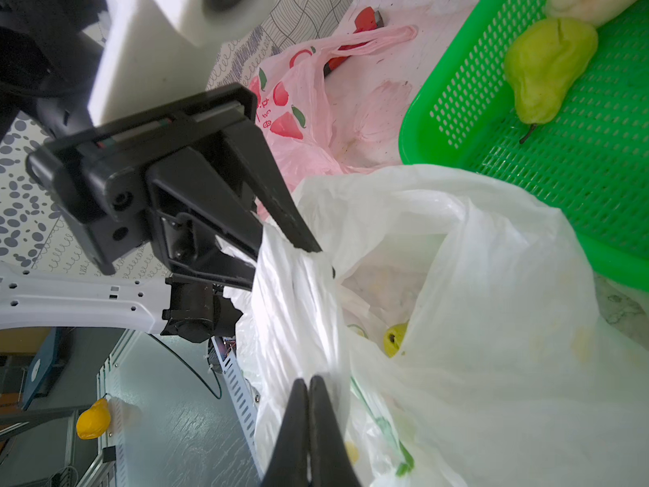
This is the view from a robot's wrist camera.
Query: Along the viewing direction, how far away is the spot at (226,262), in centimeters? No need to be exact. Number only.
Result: 14
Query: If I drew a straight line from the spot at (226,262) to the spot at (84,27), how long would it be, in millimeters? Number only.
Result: 124
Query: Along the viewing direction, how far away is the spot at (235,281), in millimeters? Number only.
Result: 134
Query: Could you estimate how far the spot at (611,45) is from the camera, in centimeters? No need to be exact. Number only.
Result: 29
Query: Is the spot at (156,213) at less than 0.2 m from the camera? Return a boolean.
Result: True
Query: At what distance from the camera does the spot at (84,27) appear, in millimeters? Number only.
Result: 119
